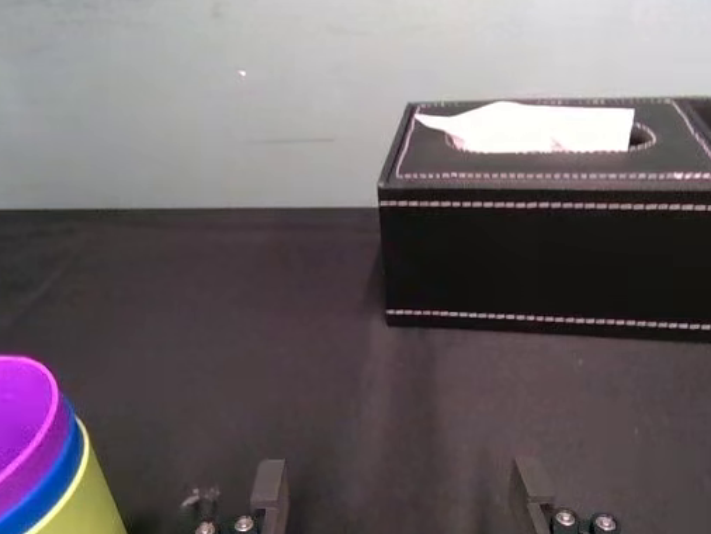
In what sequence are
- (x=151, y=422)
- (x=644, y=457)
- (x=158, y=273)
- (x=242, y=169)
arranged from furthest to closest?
(x=242, y=169) → (x=158, y=273) → (x=151, y=422) → (x=644, y=457)

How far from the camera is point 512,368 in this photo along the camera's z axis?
0.302 m

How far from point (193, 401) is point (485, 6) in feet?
1.696

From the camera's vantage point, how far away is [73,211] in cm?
51.6

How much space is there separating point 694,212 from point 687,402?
0.095 metres

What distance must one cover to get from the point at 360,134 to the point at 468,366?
1.525 ft

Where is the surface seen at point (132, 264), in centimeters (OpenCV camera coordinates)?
(-17.2, -0.1, 42.9)

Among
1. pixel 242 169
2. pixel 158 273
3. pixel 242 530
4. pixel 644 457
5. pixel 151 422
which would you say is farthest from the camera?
pixel 242 169

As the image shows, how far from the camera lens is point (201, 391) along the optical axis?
311mm

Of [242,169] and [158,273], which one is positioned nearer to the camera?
[158,273]

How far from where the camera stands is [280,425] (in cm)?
28.5

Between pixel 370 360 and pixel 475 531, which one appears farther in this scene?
pixel 370 360

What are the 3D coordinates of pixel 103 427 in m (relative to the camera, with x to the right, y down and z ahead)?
(-0.136, 0.087, 0.295)

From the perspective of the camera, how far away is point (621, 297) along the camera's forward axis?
0.298 meters

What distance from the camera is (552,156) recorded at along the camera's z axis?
29.8 centimetres

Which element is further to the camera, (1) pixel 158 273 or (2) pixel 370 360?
(1) pixel 158 273

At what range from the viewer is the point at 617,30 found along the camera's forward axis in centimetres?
59.3

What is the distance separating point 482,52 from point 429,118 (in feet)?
1.103

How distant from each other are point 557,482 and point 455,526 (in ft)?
0.168

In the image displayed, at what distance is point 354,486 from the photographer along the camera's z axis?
250 millimetres

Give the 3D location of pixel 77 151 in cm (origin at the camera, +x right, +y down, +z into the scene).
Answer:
(-39.8, -16.6, 80.5)

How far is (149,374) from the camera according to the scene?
1.072 feet

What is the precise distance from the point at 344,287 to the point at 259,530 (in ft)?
0.786
